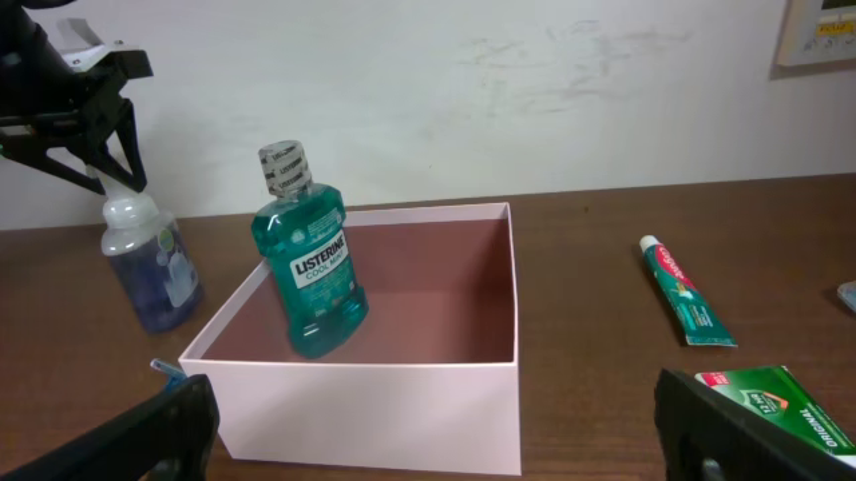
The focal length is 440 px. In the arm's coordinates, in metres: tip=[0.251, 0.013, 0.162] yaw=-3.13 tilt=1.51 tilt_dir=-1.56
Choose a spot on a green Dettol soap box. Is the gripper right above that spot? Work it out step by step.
Green Dettol soap box: pixel (763, 388)
Going straight down, the gripper lands: below the image
Gap right in the image ≈ 0.184 m
Gap up in the image ≈ 0.117 m
Image right, in the arm's axes = (cos(yaw), sin(yaw)) = (cos(-3.13), sin(-3.13)) = (-1.000, -0.012)
Image up, in the arm's axes = (-sin(yaw), cos(yaw)) = (0.012, -1.000)
Move = gap right * image right + gap up * image up = 0.184 * (-1.000, -0.012) + 0.117 * (0.012, -1.000) = (-0.183, -0.119) m
Goal = tip + move = (0.251, 0.013) + (-0.183, -0.119) = (0.068, -0.106) m
Length of the move = sqrt((-0.183)^2 + (-0.119)^2) = 0.218 m
Lined up (within 0.02 m)? 0.218 >= 0.02, so no
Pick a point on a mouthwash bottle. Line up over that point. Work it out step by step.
Mouthwash bottle: pixel (298, 234)
Going straight down, the gripper lands: below the image
Gap right in the image ≈ -0.101 m
Gap up in the image ≈ 0.215 m
Image right, in the arm's axes = (cos(yaw), sin(yaw)) = (cos(-3.13), sin(-3.13)) = (-1.000, -0.012)
Image up, in the arm's axes = (-sin(yaw), cos(yaw)) = (0.012, -1.000)
Move = gap right * image right + gap up * image up = -0.101 * (-1.000, -0.012) + 0.215 * (0.012, -1.000) = (0.104, -0.214) m
Goal = tip + move = (0.251, 0.013) + (0.104, -0.214) = (0.355, -0.201) m
Length of the move = sqrt(0.104^2 + (-0.214)^2) = 0.238 m
Lined up to begin with (within 0.02 m)? 0.238 >= 0.02, so no
